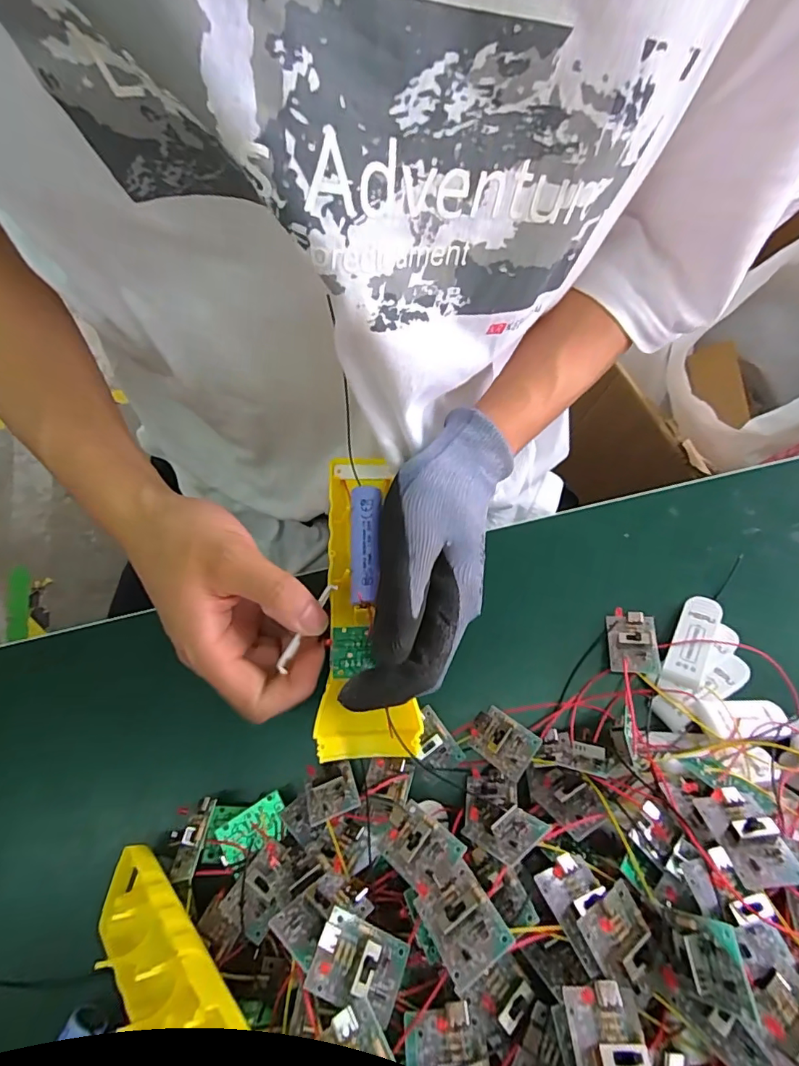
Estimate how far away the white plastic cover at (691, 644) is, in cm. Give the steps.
Edge pixels: (710, 598), (678, 687)
Actual size ≈ 5.5 cm
Apparent size = sqrt((710 - 678)^2 + (687 - 598)^2) = 95 px
Focal length ≈ 500 px
Distance from the camera = focal length * actual size / apparent size = 500 * 5.5 / 95 = 28.9 cm
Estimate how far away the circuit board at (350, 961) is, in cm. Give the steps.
Edge pixels: (316, 947), (400, 987)
Actual size ≈ 3.5 cm
Apparent size = sqrt((400 - 316)^2 + (987 - 947)^2) = 93 px
Distance from the camera = focal length * actual size / apparent size = 500 * 3.5 / 93 = 18.8 cm
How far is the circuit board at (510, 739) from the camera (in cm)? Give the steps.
Edge pixels: (473, 723), (530, 763)
Actual size ≈ 3.9 cm
Apparent size = sqrt((530 - 473)^2 + (763 - 723)^2) = 70 px
Distance from the camera = focal length * actual size / apparent size = 500 * 3.9 / 70 = 27.9 cm
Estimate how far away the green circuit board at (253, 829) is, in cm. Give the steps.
Edge pixels: (218, 848), (284, 806)
Actual size ≈ 4.0 cm
Apparent size = sqrt((284 - 218)^2 + (848 - 806)^2) = 78 px
Distance from the camera = focal length * actual size / apparent size = 500 * 4.0 / 78 = 25.6 cm
